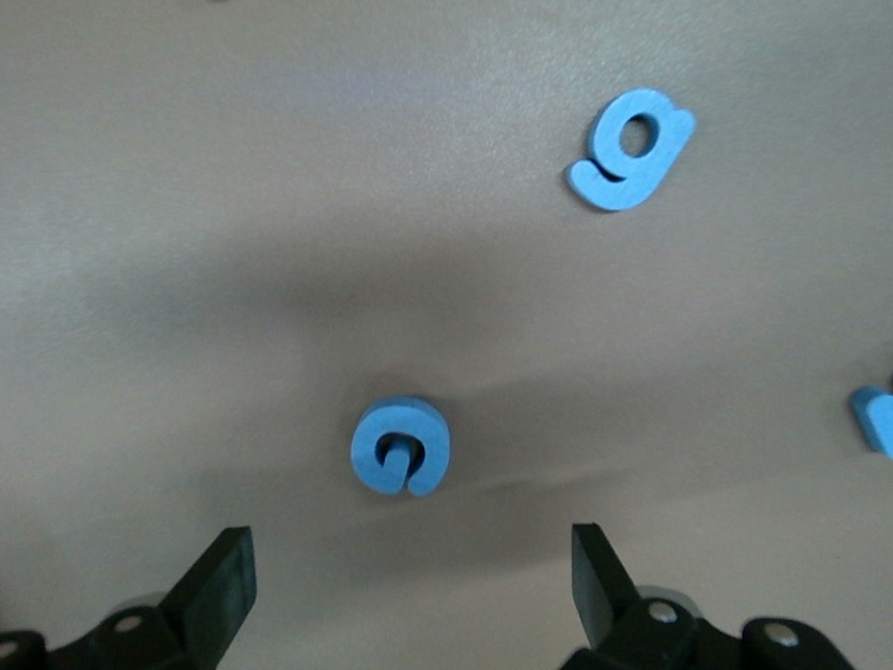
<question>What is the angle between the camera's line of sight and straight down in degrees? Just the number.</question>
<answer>15</answer>
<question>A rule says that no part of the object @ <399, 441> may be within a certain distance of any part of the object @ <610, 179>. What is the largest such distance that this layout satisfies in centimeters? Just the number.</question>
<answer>7.7</answer>
